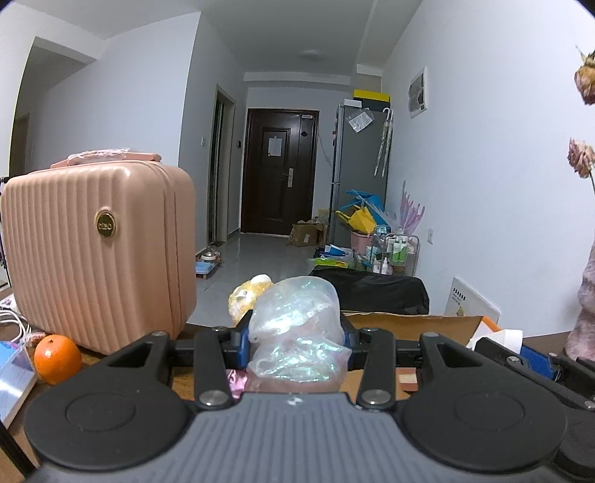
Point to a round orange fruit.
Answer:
[58, 359]

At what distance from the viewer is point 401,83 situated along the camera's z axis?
6.944ft

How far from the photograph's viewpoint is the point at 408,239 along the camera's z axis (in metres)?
1.740

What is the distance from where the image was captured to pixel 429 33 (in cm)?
136.2

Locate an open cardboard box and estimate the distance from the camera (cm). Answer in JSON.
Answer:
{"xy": [409, 321], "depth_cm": 33.2}

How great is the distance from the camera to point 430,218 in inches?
62.23

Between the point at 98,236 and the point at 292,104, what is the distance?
448.3 cm

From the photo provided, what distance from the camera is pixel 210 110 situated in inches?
109.84

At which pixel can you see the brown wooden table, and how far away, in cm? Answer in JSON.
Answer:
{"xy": [186, 375], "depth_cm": 28.1}

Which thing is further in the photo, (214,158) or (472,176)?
(214,158)

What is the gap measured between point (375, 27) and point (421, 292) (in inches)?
100.71

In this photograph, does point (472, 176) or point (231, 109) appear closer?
point (472, 176)

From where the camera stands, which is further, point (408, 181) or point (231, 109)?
point (231, 109)

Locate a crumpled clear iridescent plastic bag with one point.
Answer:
[298, 334]

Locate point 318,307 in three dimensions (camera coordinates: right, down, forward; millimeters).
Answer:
(10, 25, 116)

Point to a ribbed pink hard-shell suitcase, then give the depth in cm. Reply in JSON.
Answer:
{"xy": [100, 256], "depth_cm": 23.0}

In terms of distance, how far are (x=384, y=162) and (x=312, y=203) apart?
78.37 inches

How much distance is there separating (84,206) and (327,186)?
14.390 feet

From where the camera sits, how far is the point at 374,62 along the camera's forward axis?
9.132 feet

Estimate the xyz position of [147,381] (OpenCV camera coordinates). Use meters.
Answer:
(-0.039, 0.035, 0.060)

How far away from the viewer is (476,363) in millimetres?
73

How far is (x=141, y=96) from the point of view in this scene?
2.111m
